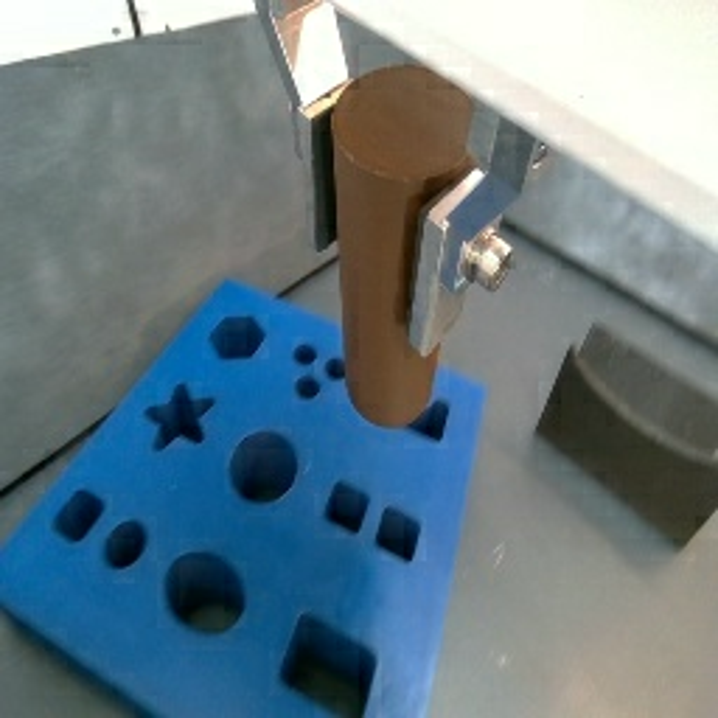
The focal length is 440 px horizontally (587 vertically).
Camera-to-spot at pixel [225, 691] range?
=> 0.20 meters.
For the spot at pixel [119, 408] and the spot at pixel [77, 567], whose distance to the camera is larger?
=> The spot at pixel [119, 408].
Now determine: the spot at pixel [21, 200] or the spot at pixel [438, 688], which is farther from the camera?
=> The spot at pixel [21, 200].
Please tell me the depth of the spot at pixel [640, 652] as seen from the camera.
=> 0.28 meters.
Let me know the depth of the spot at pixel [685, 523].
=> 0.31 meters.
What is the distance between the spot at pixel [685, 523] and the spot at pixel [640, 652], measured point to point?
=> 0.08 meters.
Estimate the true distance between the spot at pixel [119, 408] and the spot at pixel [21, 200].
=> 0.14 meters.
